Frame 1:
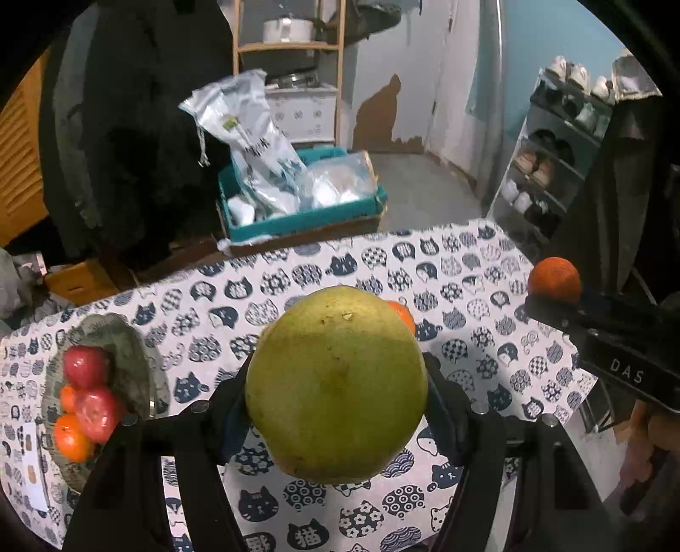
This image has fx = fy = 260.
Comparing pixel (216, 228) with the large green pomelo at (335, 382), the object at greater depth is pixel (216, 228).
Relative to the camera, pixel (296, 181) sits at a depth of 529 millimeters.
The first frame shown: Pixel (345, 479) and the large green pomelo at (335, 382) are 38 millimeters apart.
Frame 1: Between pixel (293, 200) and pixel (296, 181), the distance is 43 millimeters.
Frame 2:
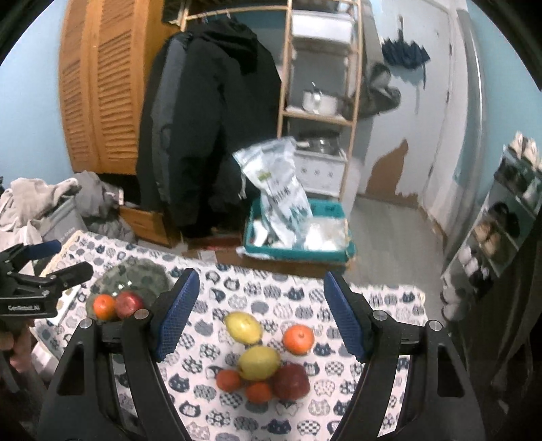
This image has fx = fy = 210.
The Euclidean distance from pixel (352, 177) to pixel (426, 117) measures 967 millimeters.
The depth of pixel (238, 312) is 371 millimeters.
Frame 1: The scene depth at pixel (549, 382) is 272 millimeters.
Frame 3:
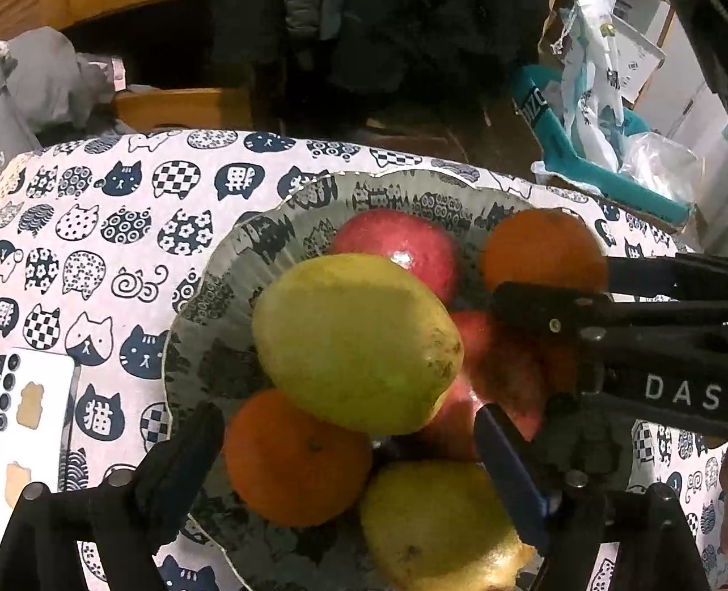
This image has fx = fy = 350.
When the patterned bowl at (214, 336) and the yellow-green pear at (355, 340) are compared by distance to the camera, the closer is the yellow-green pear.
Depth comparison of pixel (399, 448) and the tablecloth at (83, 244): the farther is the tablecloth at (83, 244).
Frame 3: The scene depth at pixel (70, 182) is 207 millimeters.
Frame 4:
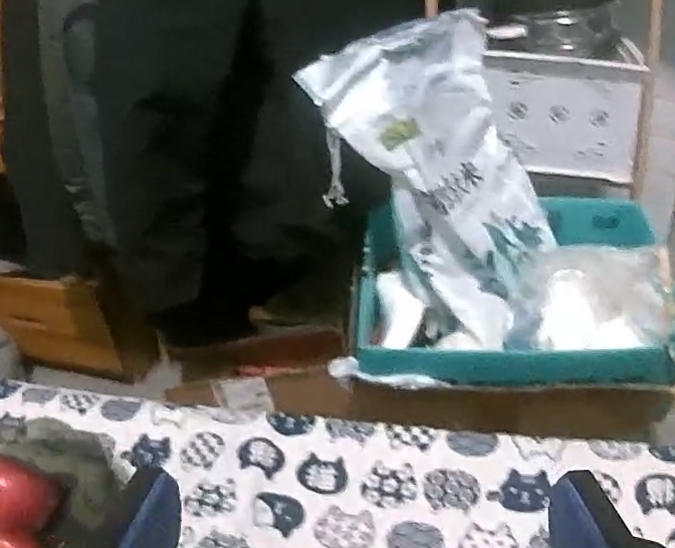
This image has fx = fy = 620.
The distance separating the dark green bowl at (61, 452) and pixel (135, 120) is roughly 331 millimeters.
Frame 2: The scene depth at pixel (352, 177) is 1104 millimeters.
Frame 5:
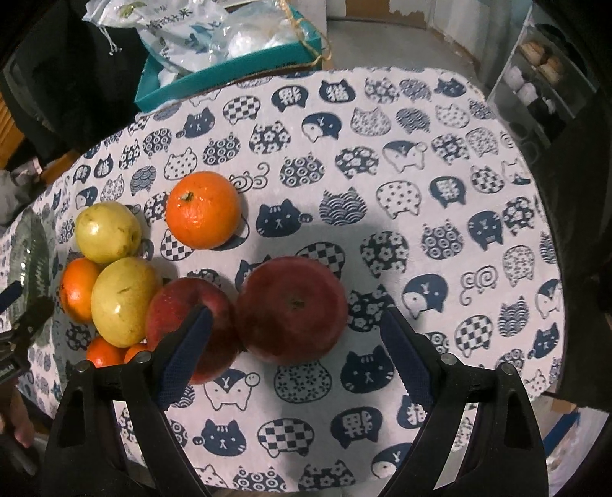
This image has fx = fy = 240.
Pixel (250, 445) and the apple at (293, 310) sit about 121 millimeters from each other.
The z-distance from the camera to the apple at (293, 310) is 121 millimeters.
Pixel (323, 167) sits 206 millimeters from the camera.
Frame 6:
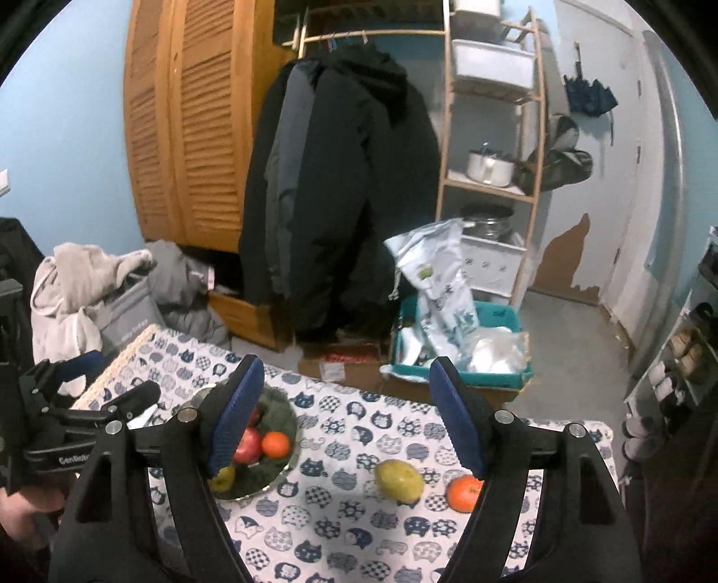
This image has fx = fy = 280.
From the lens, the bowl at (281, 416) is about 458 millimeters away.
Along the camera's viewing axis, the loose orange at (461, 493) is 296 millimeters out.
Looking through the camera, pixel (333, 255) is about 653 millimeters away.
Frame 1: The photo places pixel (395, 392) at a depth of 73 millimeters.
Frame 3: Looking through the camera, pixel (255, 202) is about 223 millimeters away.
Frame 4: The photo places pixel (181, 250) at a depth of 707 millimeters.
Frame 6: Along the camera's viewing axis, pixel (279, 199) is 629 millimeters out.
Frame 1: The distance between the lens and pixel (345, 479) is 69 millimeters.
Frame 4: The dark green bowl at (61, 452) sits 489 millimeters from the camera.
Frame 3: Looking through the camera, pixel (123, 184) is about 218 millimeters away.
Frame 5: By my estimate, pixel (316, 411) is 141 millimeters from the camera.
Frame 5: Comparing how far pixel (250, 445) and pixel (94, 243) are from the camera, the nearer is pixel (250, 445).
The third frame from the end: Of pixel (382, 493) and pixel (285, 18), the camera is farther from pixel (285, 18).
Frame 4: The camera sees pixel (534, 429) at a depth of 626 millimeters.
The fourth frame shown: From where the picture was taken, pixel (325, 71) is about 567 millimeters away.
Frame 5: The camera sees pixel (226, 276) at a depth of 190 millimeters.
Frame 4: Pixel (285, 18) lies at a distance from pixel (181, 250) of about 287 millimeters.
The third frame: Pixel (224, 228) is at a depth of 217 millimeters.
